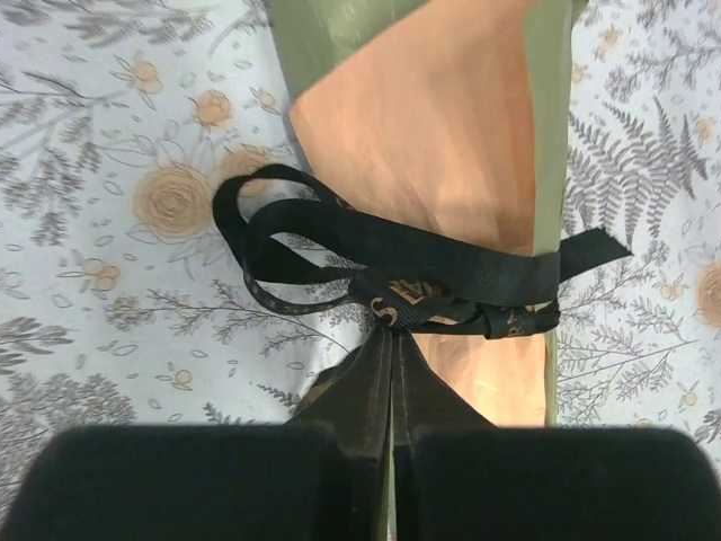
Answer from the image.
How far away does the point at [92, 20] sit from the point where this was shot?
Its depth is about 266 millimetres.

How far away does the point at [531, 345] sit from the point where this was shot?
Its depth is about 236 millimetres.

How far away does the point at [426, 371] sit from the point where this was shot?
Its depth is about 102 millimetres.

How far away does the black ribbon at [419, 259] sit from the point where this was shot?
Its depth is about 219 millimetres.

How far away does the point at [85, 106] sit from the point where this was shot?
Its depth is about 262 millimetres.

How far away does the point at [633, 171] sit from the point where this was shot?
Its depth is about 317 millimetres.

